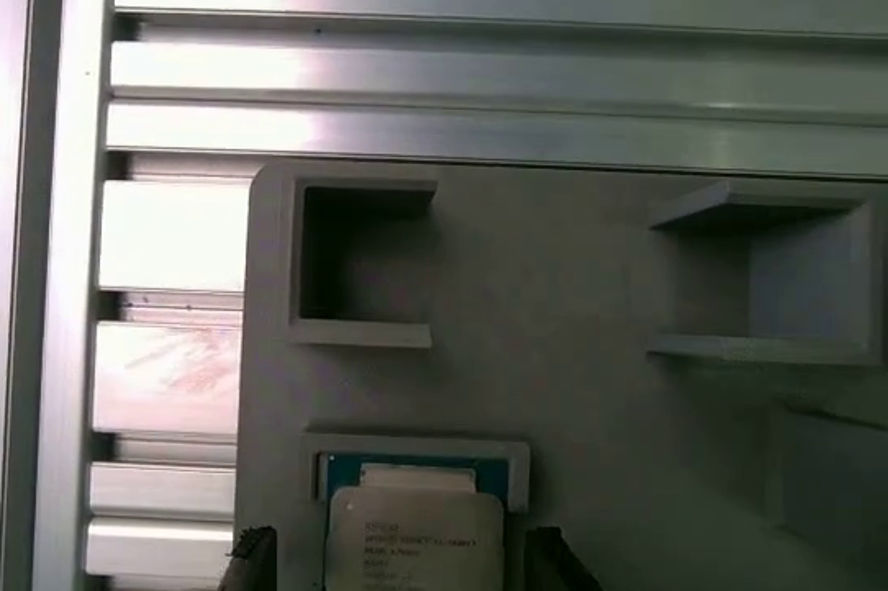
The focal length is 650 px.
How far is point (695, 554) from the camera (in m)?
0.171
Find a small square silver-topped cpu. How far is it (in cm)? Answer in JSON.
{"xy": [413, 572], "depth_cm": 15.7}
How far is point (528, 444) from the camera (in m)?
0.172
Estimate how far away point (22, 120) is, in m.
0.184
